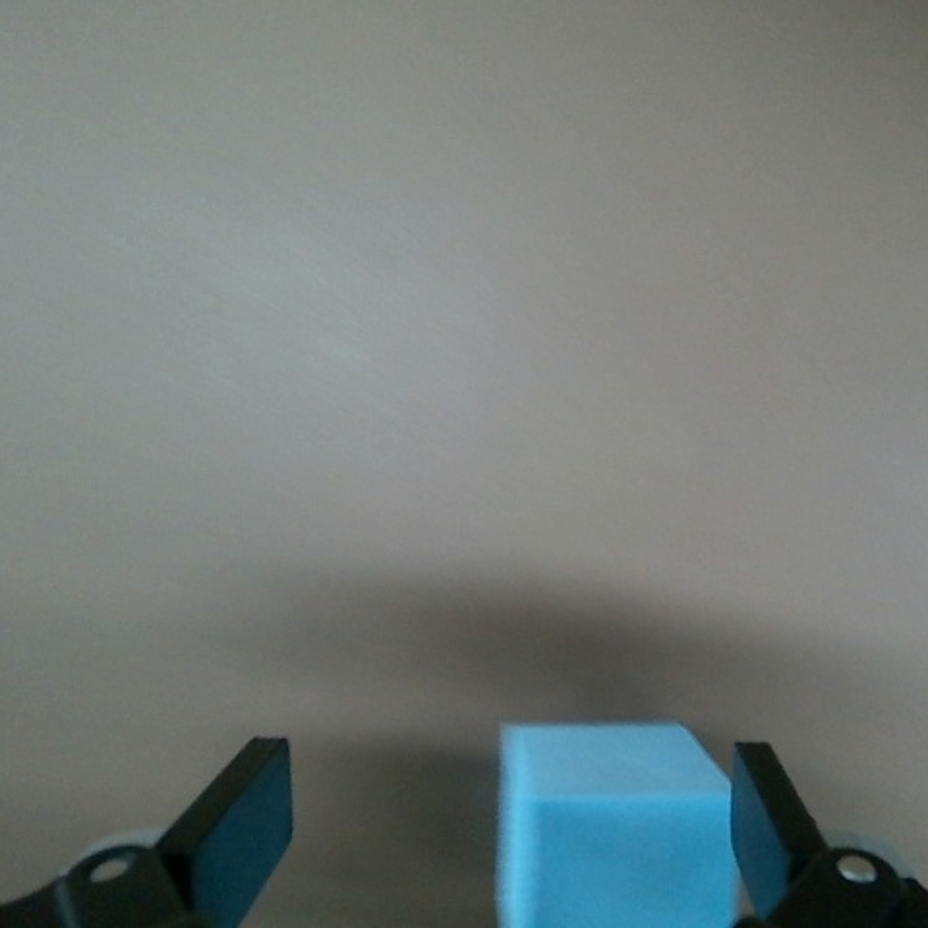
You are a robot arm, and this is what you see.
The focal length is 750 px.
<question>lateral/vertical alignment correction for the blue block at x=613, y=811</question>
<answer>right 22 mm; down 9 mm</answer>
